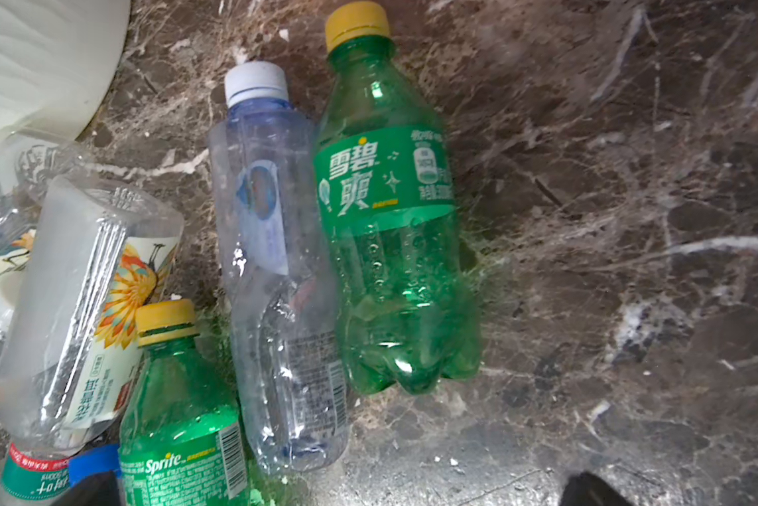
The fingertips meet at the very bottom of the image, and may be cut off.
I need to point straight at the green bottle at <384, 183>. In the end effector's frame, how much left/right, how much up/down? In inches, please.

right 0.7 inches / up 1.1 inches

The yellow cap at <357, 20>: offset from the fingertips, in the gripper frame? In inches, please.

right 0.3 inches / up 3.2 inches / forward 6.2 inches

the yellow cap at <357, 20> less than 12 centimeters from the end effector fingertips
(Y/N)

N

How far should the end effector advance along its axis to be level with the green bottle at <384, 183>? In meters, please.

0.104 meters

